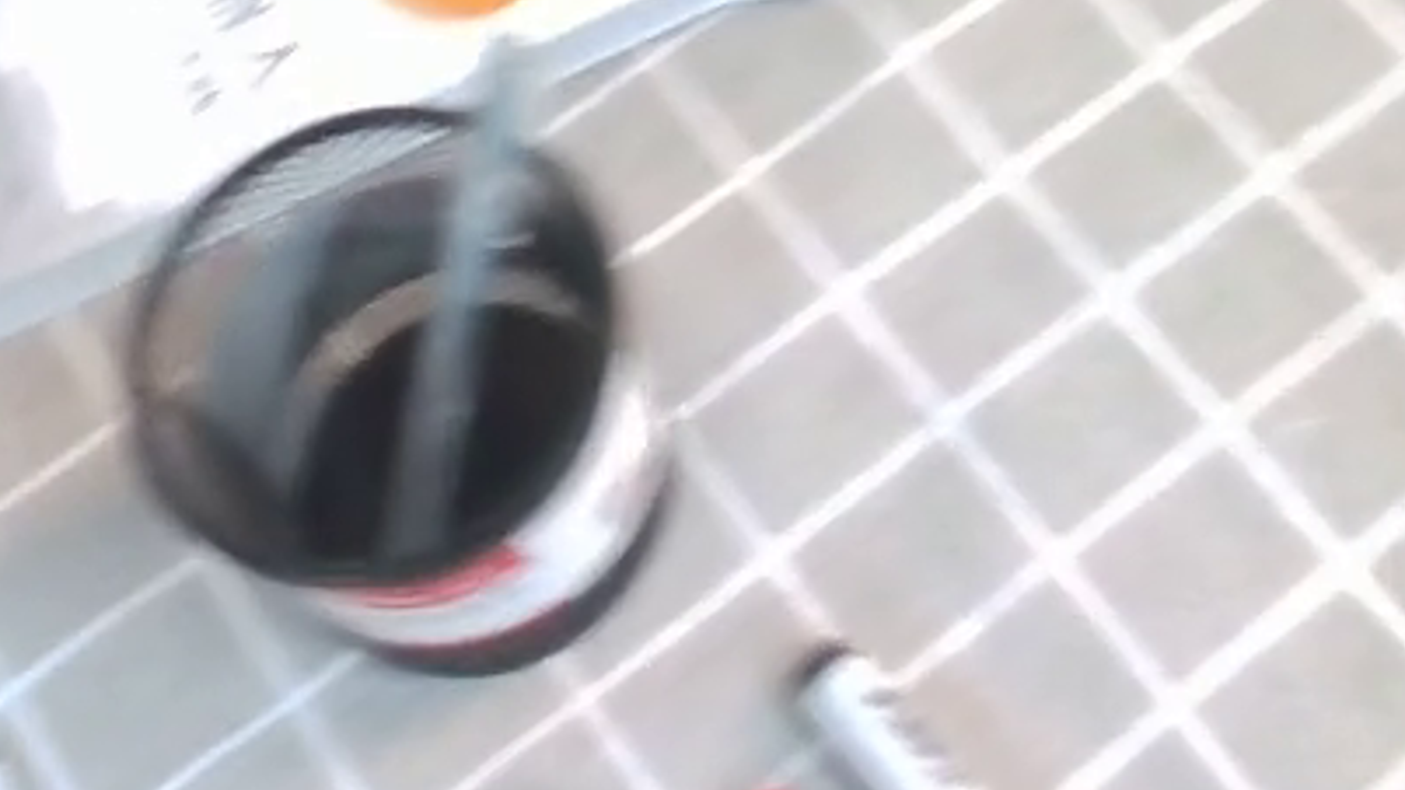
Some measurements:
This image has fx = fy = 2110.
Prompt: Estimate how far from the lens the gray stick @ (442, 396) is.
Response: 41cm

